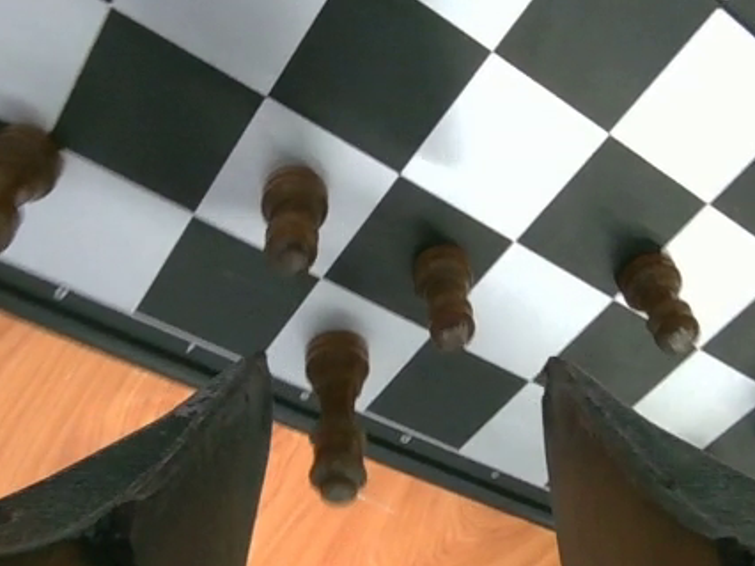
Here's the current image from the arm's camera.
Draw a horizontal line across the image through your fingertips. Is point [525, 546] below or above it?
Below

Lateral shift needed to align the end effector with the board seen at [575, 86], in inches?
right 1.5

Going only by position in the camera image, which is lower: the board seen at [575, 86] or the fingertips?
The fingertips

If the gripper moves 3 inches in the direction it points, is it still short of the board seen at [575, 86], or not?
No

